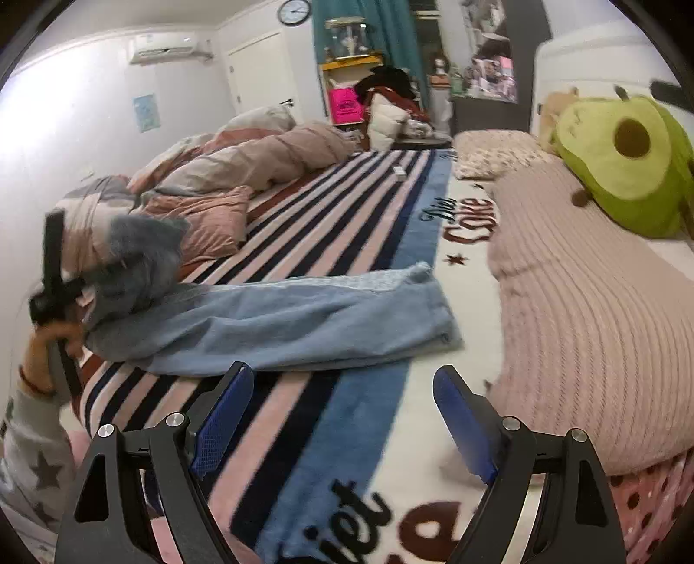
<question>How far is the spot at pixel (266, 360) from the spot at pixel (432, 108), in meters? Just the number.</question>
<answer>3.023</answer>
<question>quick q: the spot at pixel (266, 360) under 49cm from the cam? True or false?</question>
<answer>true</answer>
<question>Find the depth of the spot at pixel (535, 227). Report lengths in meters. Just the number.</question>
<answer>0.309</answer>
